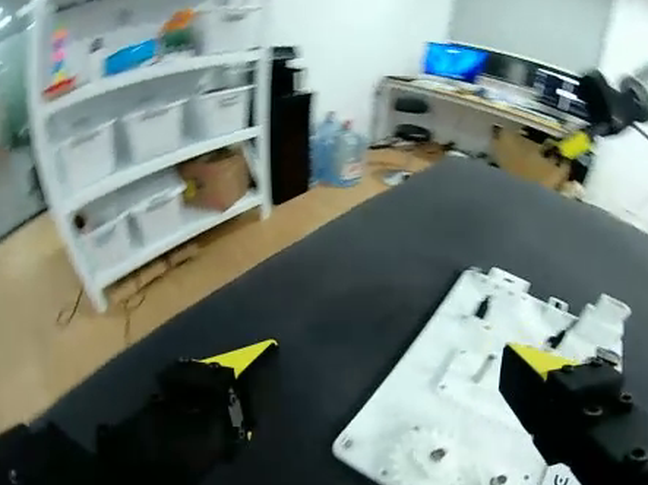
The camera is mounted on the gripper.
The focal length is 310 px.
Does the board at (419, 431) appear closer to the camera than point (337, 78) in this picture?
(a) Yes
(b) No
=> (a)
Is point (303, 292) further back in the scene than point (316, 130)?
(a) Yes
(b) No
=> (b)
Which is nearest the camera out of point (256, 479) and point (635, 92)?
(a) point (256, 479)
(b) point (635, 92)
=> (a)
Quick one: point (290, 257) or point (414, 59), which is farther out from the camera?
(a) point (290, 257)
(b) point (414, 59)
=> (b)
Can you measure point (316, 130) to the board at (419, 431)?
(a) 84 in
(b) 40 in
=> (a)
